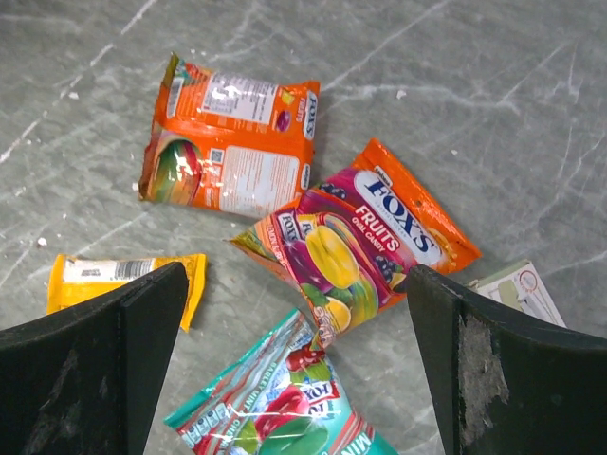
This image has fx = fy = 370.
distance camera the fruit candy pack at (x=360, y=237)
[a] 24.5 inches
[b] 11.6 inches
[b]
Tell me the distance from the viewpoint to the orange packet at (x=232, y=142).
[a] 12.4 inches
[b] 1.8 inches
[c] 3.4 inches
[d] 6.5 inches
[a]
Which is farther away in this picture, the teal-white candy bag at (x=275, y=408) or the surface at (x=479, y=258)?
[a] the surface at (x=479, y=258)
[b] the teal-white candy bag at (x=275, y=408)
[a]
